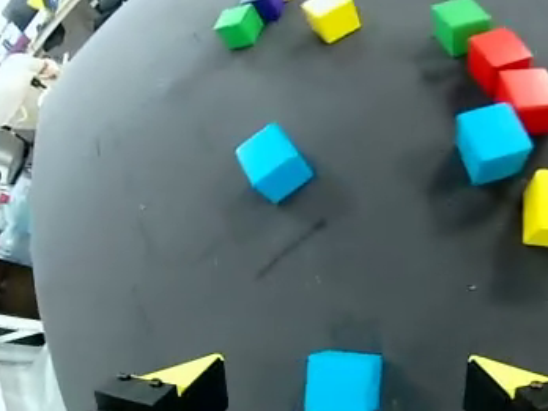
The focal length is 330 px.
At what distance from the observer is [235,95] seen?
267mm

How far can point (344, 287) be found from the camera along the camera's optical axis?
0.569ft

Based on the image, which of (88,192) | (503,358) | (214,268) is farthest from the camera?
(88,192)

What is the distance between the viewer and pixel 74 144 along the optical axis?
39.5cm

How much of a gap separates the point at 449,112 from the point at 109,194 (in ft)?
0.997

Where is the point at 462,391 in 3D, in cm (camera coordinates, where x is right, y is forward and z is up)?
(9.0, 12.6, -9.2)

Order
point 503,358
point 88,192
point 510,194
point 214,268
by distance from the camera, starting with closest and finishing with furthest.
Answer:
1. point 503,358
2. point 510,194
3. point 214,268
4. point 88,192

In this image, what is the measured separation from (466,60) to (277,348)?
22.7 cm

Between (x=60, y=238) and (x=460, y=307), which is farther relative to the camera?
(x=60, y=238)

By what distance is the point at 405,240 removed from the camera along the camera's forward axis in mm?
167

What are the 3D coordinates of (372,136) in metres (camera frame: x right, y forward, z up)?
(0.060, 0.198, 0.044)

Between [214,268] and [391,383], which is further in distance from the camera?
[214,268]

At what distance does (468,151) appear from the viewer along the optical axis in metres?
0.151

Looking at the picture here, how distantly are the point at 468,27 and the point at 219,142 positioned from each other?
0.647 ft

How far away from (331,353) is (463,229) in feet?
0.314

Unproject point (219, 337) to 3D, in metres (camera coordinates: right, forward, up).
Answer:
(-0.037, 0.197, -0.082)

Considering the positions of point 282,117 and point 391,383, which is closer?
point 391,383

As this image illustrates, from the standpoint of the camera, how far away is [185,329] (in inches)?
8.32

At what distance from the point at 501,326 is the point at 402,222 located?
0.078 m

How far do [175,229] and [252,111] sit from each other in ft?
0.348

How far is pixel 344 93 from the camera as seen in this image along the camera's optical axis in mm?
220

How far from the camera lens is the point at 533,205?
0.409 ft

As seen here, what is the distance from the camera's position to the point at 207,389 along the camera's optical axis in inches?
3.77
